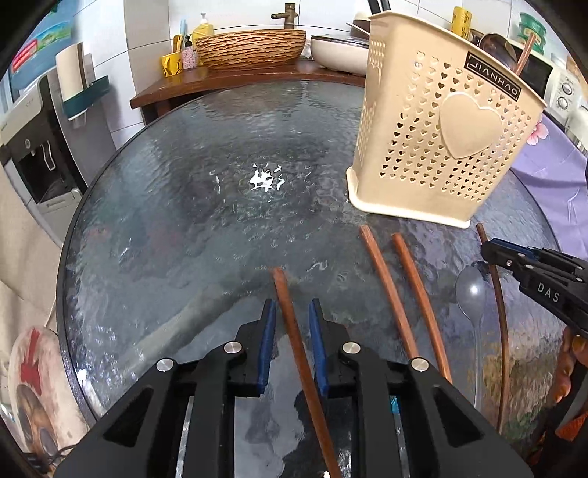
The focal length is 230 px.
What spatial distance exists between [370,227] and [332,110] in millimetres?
265

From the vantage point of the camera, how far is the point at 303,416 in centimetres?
9.7

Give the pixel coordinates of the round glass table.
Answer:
[205, 206]

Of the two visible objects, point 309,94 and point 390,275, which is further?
point 309,94

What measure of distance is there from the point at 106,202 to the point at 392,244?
29.5cm

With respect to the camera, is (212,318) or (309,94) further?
(309,94)

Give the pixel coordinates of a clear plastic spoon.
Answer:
(472, 294)

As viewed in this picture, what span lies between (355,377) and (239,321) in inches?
3.22

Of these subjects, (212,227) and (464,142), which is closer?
(464,142)

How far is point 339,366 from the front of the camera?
72 mm

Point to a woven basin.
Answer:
(250, 47)

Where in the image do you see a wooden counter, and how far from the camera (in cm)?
[235, 79], 50.5 cm

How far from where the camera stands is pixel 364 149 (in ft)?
0.495

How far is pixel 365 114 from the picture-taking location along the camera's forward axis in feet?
0.468

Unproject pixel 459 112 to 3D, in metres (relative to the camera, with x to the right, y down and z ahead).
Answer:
(0.105, -0.085, 0.093)

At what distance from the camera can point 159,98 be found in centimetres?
49.5

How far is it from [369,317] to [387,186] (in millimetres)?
99

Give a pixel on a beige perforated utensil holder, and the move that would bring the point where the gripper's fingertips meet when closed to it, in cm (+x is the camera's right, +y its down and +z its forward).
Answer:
(437, 132), offset (9.4, -11.0, -2.0)

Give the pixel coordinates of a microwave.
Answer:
(551, 81)

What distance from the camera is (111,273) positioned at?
13.8 centimetres

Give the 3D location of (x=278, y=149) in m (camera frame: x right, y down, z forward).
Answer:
(-0.017, -0.111, 0.238)

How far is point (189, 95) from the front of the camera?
0.559m

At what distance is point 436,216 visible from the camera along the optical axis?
17.6cm
